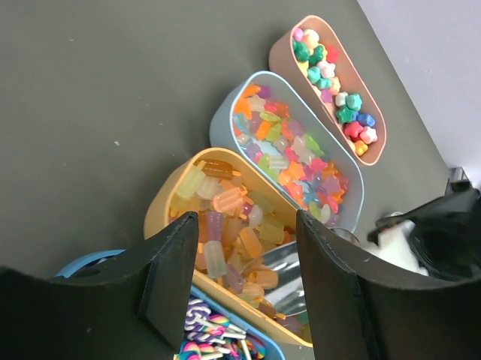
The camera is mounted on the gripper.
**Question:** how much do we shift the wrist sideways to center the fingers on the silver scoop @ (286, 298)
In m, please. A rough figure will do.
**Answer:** 0.04 m to the right

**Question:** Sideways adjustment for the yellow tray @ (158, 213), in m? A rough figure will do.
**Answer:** 0.06 m to the left

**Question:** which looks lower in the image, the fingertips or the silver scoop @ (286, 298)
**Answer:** the silver scoop @ (286, 298)

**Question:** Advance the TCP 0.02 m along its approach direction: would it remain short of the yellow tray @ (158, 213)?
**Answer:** yes

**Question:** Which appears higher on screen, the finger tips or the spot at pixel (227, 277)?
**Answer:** the finger tips

